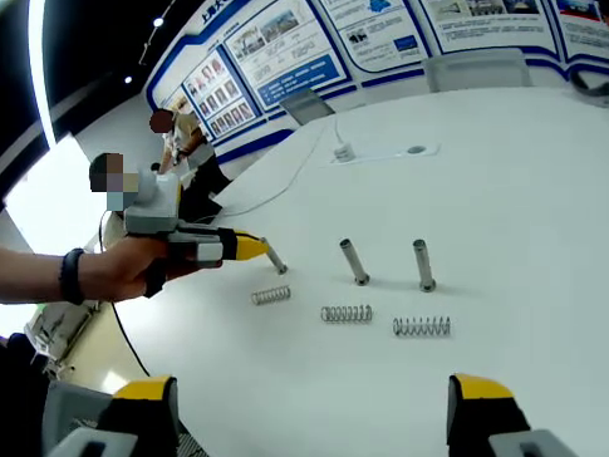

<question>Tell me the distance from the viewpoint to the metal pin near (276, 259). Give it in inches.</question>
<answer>14.0 inches.</answer>
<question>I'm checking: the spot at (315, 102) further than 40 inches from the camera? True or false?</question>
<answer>True</answer>
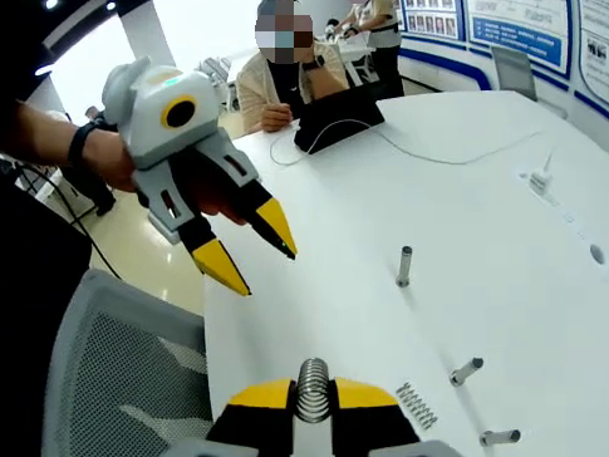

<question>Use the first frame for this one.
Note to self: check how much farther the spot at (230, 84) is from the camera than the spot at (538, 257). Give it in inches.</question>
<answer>It's 102.5 inches deeper.</answer>
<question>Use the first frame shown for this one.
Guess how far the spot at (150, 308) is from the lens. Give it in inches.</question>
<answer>I'd say 19.2 inches.</answer>
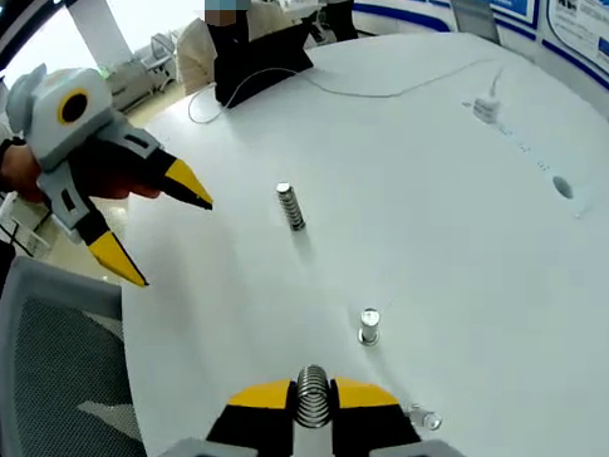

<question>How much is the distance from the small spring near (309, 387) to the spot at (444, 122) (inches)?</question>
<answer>About 15.2 inches.</answer>
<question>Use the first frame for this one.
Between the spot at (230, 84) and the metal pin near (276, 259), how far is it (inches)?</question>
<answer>Around 124.0 inches, point to point.</answer>
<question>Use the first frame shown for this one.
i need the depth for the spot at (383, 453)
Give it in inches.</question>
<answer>5.2 inches.</answer>
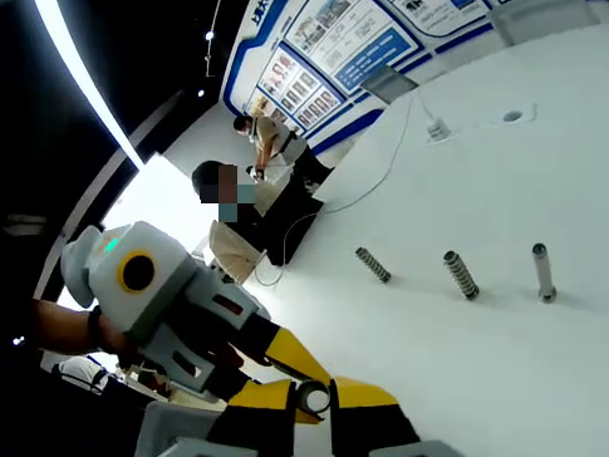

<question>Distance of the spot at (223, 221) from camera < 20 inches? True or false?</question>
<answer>False</answer>
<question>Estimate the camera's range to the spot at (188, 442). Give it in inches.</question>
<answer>Close to 1.8 inches.</answer>
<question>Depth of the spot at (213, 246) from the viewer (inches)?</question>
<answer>It's roughly 40.8 inches from the lens.</answer>
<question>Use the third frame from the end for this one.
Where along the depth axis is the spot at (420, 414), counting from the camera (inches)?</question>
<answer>Depth: 7.1 inches.</answer>
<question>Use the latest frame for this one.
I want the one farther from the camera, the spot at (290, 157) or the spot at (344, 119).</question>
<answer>The spot at (344, 119) is more distant.</answer>
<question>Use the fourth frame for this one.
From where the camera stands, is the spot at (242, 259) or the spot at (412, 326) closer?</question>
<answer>Looks like the spot at (412, 326).</answer>
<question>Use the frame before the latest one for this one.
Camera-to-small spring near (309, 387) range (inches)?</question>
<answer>3.9 inches from the camera.</answer>
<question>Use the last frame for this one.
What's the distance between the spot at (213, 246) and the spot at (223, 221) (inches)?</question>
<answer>It's about 4.3 inches.</answer>
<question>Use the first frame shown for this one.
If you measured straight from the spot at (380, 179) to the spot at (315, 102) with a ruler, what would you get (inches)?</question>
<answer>About 75.4 inches, straight-line.</answer>
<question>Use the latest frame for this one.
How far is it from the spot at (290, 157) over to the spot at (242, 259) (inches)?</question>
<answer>My estimate is 64.8 inches.</answer>
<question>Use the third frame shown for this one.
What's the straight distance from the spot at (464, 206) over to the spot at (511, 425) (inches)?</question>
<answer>About 8.7 inches.</answer>
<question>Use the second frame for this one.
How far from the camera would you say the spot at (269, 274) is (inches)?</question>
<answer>About 13.3 inches.</answer>
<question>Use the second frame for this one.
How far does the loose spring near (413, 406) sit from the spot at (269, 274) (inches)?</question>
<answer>My estimate is 9.2 inches.</answer>
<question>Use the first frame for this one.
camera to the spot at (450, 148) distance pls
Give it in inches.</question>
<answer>Maybe 17.2 inches.</answer>
